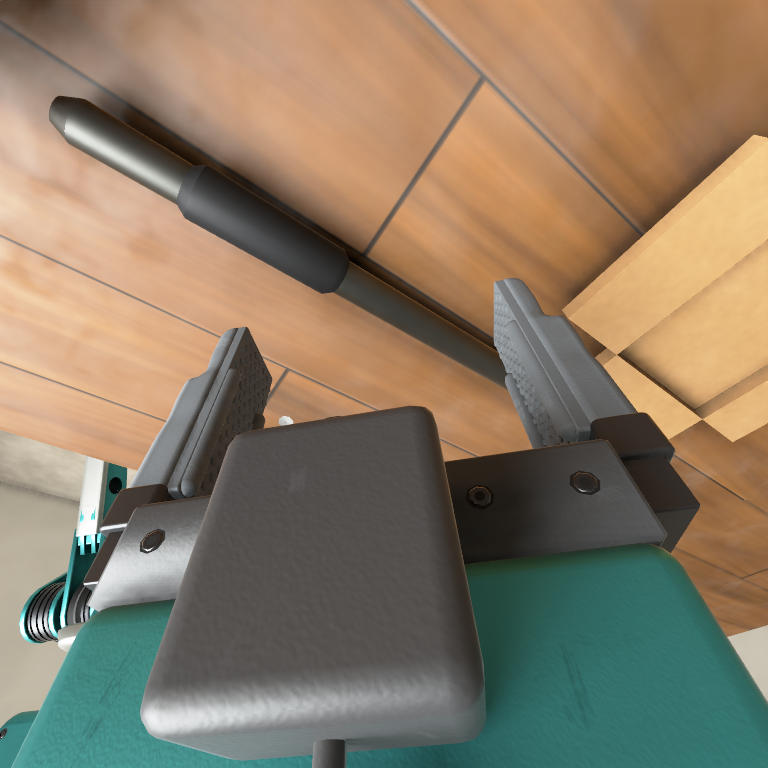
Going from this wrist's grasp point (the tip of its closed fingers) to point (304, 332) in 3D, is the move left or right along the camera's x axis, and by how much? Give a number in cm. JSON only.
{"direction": "left", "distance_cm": 3.8}

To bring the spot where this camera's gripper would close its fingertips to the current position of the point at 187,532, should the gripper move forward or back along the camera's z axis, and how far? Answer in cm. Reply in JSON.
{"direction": "back", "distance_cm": 8.4}

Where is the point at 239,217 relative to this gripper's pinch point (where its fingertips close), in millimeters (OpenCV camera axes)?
(-51, -43, -9)

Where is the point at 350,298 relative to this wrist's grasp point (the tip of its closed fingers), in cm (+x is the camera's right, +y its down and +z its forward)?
(-1.1, -1.9, 2.0)

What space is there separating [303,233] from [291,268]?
15 mm

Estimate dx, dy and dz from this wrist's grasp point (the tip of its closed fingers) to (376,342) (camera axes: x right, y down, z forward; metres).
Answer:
(0.000, -0.003, 0.057)

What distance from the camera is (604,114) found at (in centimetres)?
14.9

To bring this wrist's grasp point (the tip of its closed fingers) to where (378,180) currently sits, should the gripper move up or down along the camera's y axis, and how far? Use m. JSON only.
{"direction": "up", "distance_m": 0.064}

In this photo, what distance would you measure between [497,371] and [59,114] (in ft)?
0.67

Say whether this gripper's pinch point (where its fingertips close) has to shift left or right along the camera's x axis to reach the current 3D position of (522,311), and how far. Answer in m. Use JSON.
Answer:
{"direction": "right", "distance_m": 0.049}

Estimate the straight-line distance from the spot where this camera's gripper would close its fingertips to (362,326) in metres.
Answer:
0.05

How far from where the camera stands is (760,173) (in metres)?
0.15

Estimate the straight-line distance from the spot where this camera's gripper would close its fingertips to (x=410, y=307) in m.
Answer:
0.04

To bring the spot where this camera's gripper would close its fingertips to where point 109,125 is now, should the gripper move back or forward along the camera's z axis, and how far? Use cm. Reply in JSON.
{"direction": "back", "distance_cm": 2.6}

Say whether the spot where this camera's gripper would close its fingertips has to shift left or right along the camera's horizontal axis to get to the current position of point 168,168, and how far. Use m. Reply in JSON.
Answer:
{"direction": "left", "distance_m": 0.073}

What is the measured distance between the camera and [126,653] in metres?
0.06

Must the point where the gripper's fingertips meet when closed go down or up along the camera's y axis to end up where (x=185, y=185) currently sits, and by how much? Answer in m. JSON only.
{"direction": "up", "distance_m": 0.052}

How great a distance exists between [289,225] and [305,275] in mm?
20

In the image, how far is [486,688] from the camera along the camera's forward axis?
0.05 metres

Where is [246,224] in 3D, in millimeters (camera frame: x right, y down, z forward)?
(-53, -61, 149)
